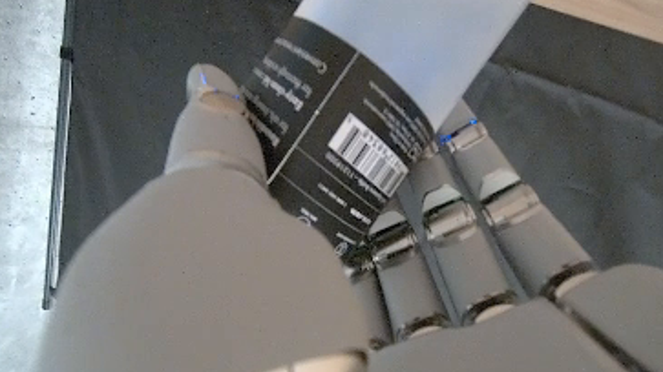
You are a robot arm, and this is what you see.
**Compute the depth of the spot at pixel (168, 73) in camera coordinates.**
83 cm

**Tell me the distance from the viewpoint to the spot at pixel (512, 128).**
52 cm

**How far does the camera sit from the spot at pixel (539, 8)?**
50 cm

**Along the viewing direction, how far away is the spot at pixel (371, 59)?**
10 cm

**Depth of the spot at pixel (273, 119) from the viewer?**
11 cm

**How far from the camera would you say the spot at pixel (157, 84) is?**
85 cm

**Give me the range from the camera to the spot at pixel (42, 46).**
102 cm

